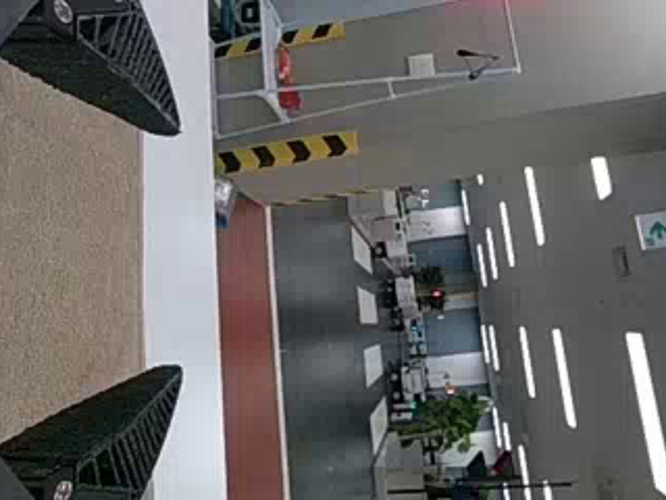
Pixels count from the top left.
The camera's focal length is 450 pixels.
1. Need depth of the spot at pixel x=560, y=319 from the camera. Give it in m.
5.729 metres
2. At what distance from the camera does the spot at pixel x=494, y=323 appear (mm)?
10058 millimetres
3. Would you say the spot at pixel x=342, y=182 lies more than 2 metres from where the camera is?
Yes
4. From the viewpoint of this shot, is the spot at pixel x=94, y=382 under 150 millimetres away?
No
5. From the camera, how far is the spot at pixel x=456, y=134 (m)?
2.215 metres
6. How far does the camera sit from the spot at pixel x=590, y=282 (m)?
4.514 metres
